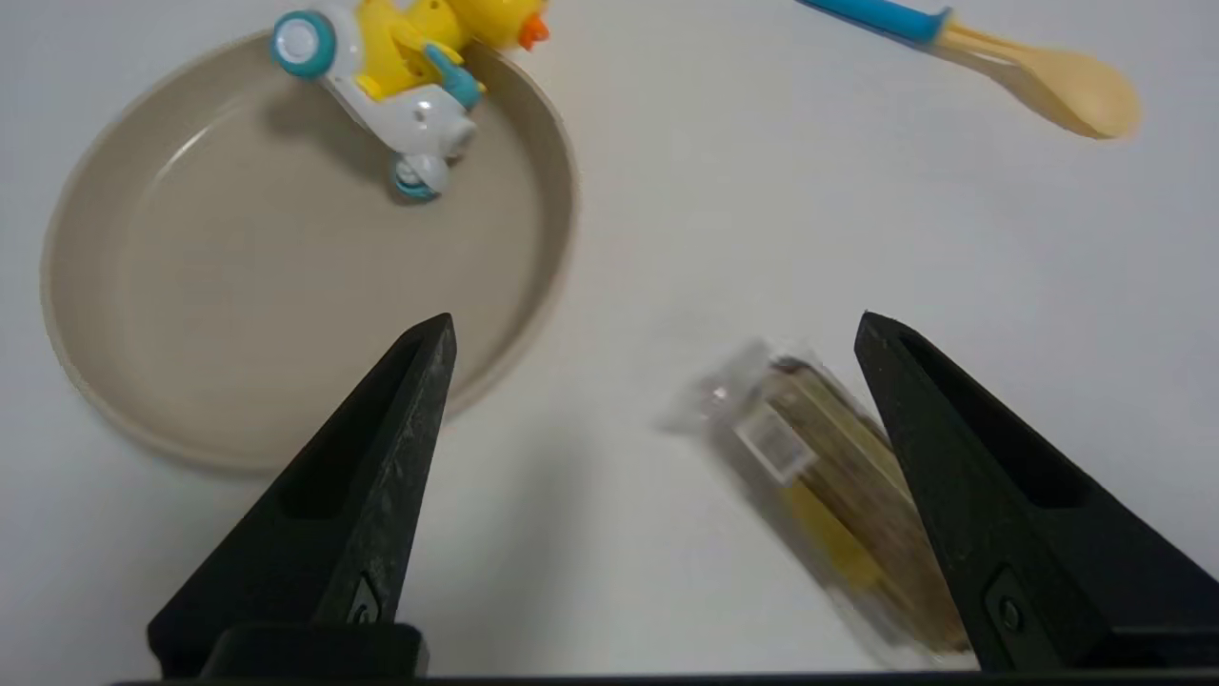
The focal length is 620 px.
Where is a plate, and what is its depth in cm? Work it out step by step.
Location: (191, 313)
Opposite edges: (50, 224), (559, 284)
Size in the image = √((559 − 50)² + (284 − 224)²) = 513 px
Actual size ≈ 22.0 cm
Depth = focal length × actual size ÷ size in the image = 620 × 22.0 ÷ 513 = 26.6 cm
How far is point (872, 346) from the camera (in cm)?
11.7
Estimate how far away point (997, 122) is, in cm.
30.0
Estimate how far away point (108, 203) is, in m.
0.276
